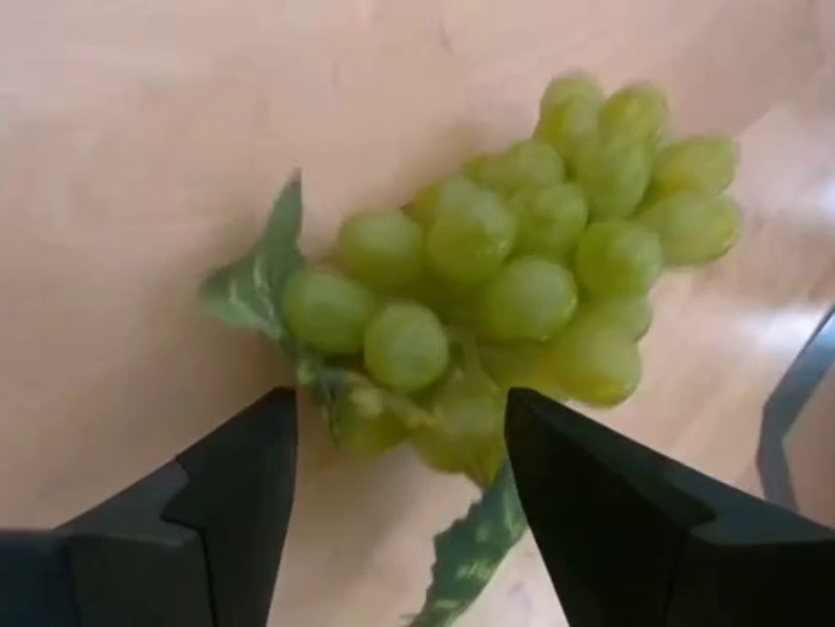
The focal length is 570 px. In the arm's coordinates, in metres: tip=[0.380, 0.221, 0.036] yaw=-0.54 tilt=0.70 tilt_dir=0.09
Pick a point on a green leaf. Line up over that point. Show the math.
Green leaf: pixel (475, 542)
Where the gripper would land: (399, 417)
Error right in the image ≈ 0.011 m
Error up in the image ≈ -0.025 m
Image right, in the arm's axes = (cos(yaw), sin(yaw)) = (cos(-0.54), sin(-0.54)) = (0.858, -0.514)
Image up, in the arm's axes = (-sin(yaw), cos(yaw)) = (0.514, 0.858)
Move = error right × image right + error up × image up = 0.011 × (0.858, -0.514) + (-0.025) × (0.514, 0.858) = (-0.003, -0.027) m
Goal = tip + move = (0.380, 0.221) + (-0.003, -0.027) = (0.377, 0.194) m
Distance to move = √((-0.003)² + (-0.027)²) = 0.027 m
Lined up before moving (within 0.02 m)? 0.027 ≥ 0.02, so no
